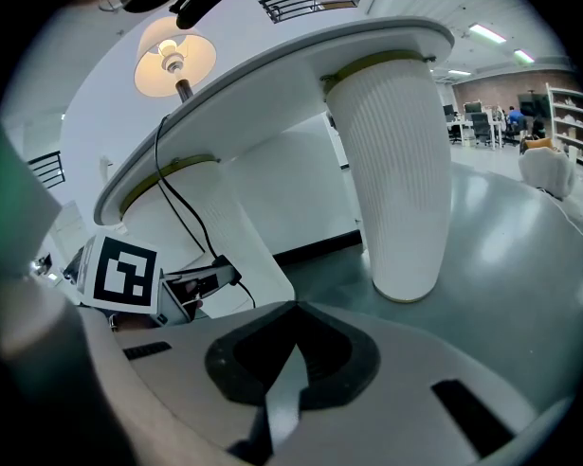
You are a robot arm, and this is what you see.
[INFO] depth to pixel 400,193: 10.5in
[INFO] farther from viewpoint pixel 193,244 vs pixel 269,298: Pixel 269,298
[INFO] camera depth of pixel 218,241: 15.5in
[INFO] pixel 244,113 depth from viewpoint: 10.0in
